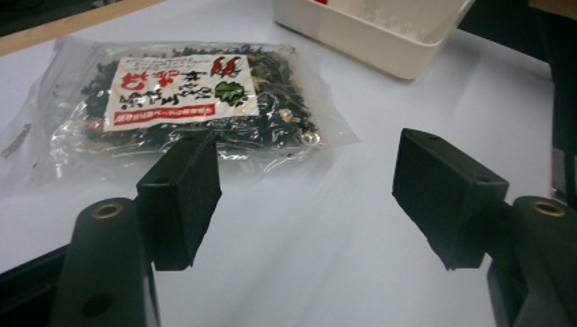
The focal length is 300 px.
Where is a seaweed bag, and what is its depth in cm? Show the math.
Location: (123, 97)
Edge pixels: (22, 110), (329, 97)
Span in the image = √((329 - 22)² + (110 - 97)²) = 307 px
Actual span ≈ 26.8 cm
Distance = focal length · actual span / span in the image = 300 · 26.8 / 307 = 26.2 cm
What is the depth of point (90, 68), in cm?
27.1
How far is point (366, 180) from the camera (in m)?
0.249
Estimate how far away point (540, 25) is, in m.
0.440
